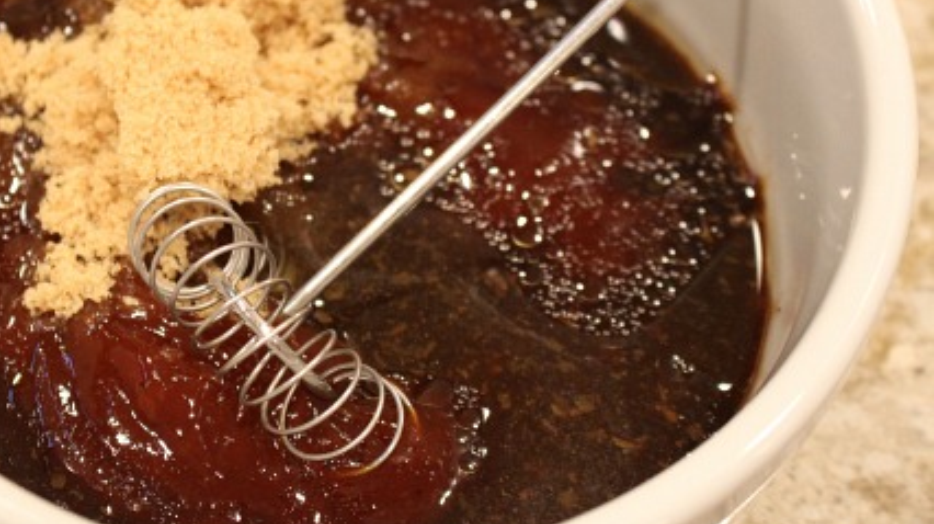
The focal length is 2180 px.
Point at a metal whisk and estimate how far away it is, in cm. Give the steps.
Location: (259, 325)
Edges: (145, 200), (382, 461)
Span in the image = √((382 − 145)² + (461 − 200)²) = 353 px
True span ≈ 4.6 cm
Depth = focal length × true span ÷ span in the image = 2180 × 4.6 ÷ 353 = 28.4 cm
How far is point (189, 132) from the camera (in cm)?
29.2
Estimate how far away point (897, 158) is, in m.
0.27
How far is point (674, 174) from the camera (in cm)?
31.2
